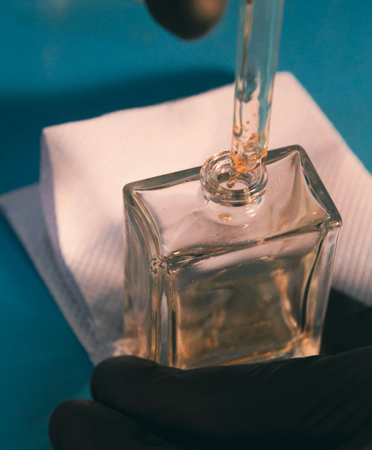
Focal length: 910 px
the bottle opening at pixel (230, 190)–the square glass bottle at pixel (228, 263) distance (millimeters) = 17
the square glass bottle at pixel (228, 263) or pixel (108, 128) farther away = pixel (108, 128)
pixel (181, 238) depth (from camera) (millimeters) = 213
distance from camera to pixel (138, 205) (millimeters) = 221
